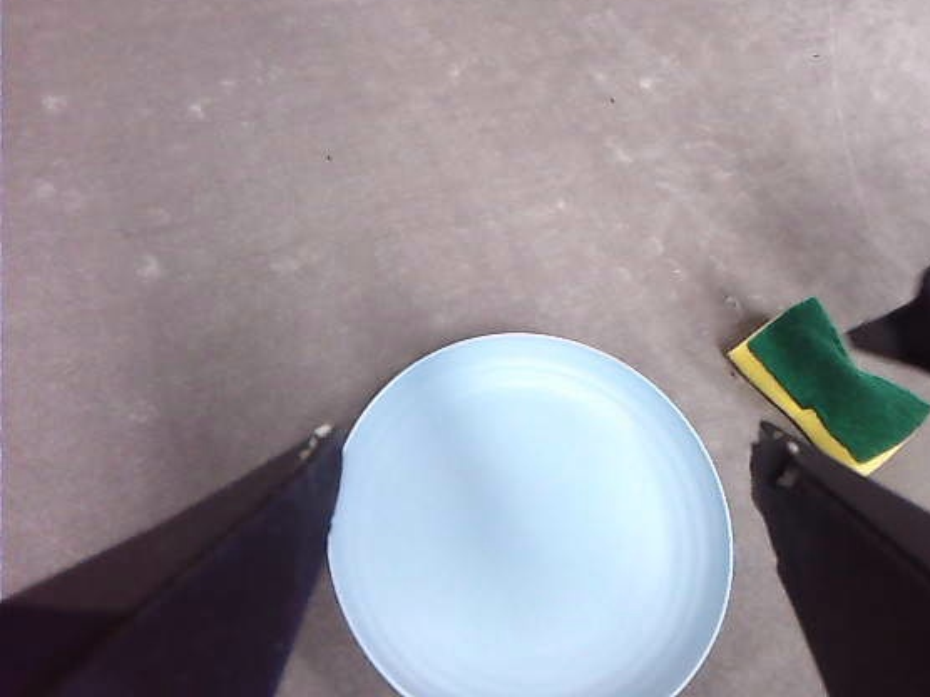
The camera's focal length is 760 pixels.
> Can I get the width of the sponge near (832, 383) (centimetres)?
From the image, the width of the sponge near (832, 383) is estimated at 5.6 centimetres.
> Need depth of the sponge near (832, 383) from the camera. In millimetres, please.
The sponge near (832, 383) appears at a camera distance of 458 millimetres.
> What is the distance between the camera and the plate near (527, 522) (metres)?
In camera coordinates, the plate near (527, 522) has a depth of 0.395 metres.
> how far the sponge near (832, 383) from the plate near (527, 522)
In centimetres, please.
As the crow flies, the sponge near (832, 383) to the plate near (527, 522) is 20.3 centimetres.
